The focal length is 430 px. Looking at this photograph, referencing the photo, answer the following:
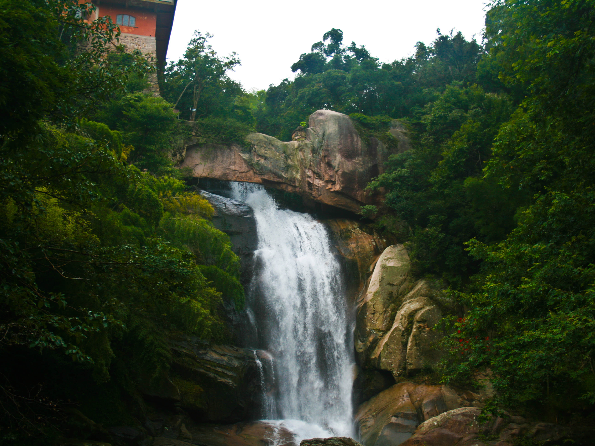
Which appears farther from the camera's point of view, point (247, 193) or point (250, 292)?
point (247, 193)

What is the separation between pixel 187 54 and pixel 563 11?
22244 mm

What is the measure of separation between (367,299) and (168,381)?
9.88 meters

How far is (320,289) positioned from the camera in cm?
2115

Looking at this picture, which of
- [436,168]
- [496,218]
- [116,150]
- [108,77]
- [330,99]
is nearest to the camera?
[108,77]

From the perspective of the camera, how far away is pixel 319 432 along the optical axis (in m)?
16.0

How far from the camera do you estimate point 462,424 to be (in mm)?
12354

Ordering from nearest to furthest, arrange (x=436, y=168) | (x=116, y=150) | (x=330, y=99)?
(x=116, y=150), (x=436, y=168), (x=330, y=99)

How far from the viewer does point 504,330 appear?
11.9 meters

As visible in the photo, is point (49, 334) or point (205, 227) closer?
point (49, 334)

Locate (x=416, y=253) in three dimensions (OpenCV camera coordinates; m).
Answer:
(5.51, 1.41, 19.86)

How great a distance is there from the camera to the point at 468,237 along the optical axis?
19135mm

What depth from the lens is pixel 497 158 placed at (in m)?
13.3

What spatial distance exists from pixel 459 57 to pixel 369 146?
14849 mm

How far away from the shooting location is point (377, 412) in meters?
16.1

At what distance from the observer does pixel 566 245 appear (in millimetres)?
9148

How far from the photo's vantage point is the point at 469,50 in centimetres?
3312

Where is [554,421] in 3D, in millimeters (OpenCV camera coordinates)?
(7262, 5630, 12151)

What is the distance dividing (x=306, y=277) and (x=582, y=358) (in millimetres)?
13518

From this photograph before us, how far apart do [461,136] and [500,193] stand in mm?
4794

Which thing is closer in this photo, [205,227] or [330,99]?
[205,227]

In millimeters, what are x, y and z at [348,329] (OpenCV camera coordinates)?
(2347, 4927, 19978)

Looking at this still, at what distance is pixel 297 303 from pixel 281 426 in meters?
5.83
